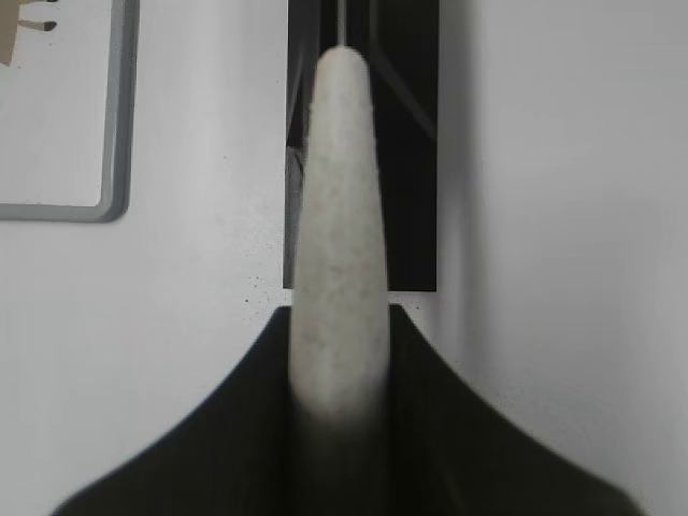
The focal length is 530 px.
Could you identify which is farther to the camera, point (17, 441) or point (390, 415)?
point (17, 441)

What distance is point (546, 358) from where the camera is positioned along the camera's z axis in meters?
0.264

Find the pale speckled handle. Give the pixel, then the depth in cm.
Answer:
[341,215], 9.2 cm

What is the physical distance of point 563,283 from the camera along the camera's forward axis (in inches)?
10.38

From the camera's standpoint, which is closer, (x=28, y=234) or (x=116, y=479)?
(x=116, y=479)

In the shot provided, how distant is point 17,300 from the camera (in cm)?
28.8

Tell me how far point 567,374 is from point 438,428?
0.217 m

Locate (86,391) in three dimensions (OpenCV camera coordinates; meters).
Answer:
(-0.138, 0.082, 0.283)

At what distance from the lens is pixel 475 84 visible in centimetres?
27.1

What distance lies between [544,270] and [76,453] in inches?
10.32

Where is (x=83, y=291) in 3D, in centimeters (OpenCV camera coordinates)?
(-14.1, 2.9, 28.6)

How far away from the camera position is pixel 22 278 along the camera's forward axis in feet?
0.946

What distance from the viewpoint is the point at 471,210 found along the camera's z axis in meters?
0.269

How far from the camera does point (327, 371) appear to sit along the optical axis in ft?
0.284

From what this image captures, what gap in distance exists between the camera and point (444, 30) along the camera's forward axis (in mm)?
274

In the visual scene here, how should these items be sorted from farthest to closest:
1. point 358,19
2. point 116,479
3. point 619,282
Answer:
point 619,282 > point 358,19 > point 116,479

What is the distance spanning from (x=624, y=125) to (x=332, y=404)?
0.241m

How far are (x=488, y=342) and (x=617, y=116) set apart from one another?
0.424ft
